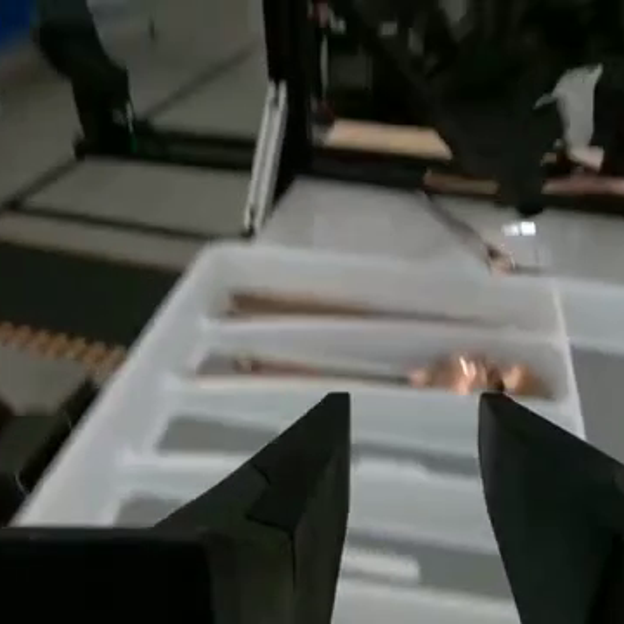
Which horizontal direction must the spoon at pixel 460,373 itself travel to be centred in the picture?
1) right
2) left
2
Does a forward translation of 440 millimetres carry the gripper's fingertips past the point level with the spoon at pixel 460,373?
1) No
2) Yes
2
